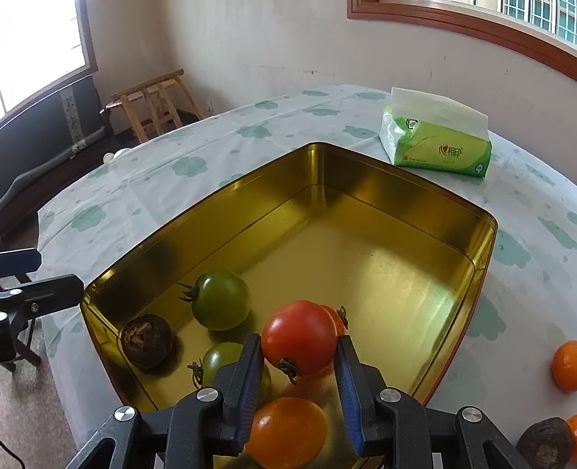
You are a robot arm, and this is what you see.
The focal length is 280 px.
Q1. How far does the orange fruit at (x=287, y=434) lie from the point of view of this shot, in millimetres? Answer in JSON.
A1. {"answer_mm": 94}

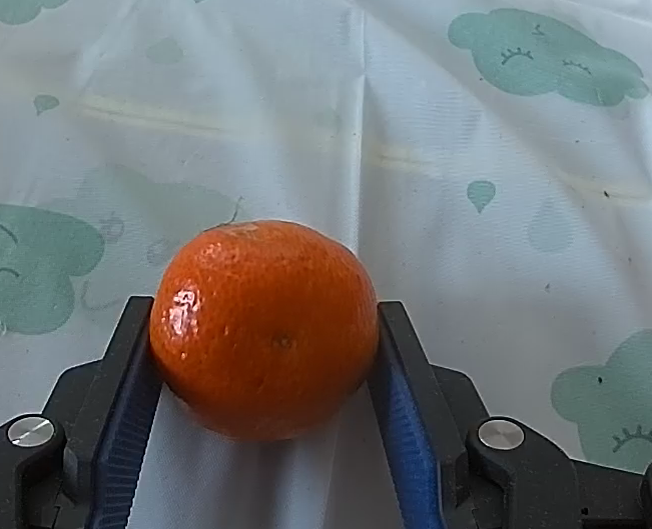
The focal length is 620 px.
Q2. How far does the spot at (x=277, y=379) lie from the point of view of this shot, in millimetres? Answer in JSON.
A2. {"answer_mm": 98}

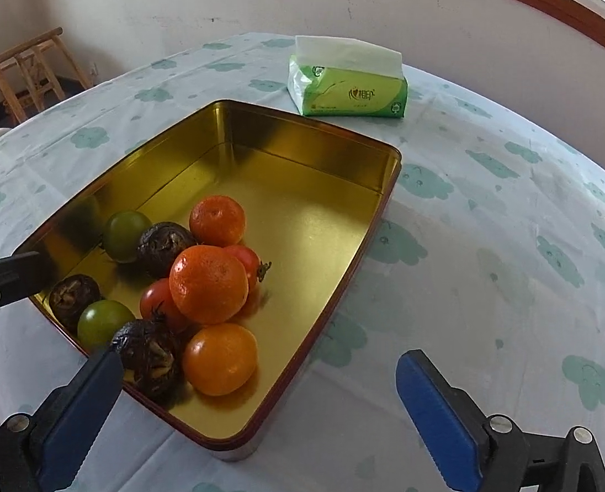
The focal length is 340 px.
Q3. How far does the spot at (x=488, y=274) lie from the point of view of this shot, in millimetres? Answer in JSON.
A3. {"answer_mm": 238}

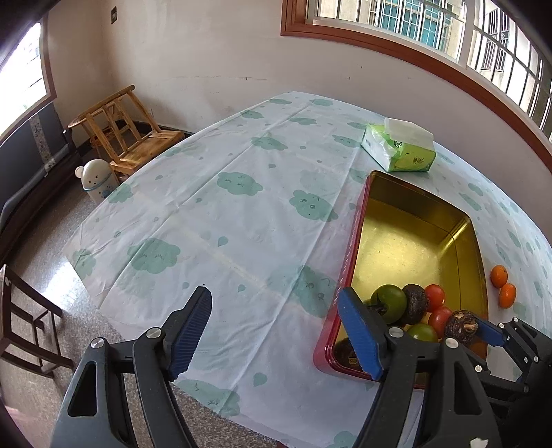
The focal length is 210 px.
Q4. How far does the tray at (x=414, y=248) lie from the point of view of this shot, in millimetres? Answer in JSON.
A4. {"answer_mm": 233}

